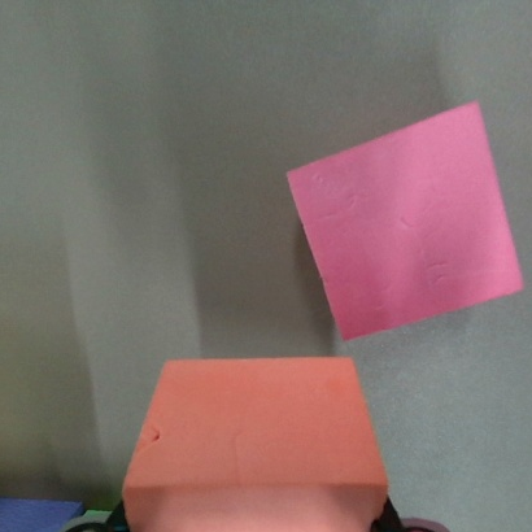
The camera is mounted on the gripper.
> Estimate the red block at column 405, row 219's real width, not how big it looks in the image. Reply in plain English.
Best guess: 59 mm.
> In terms of distance to the camera, which is greater: the orange block at column 249, row 487 or the red block at column 405, row 219? Reply in plain English.
Probably the red block.
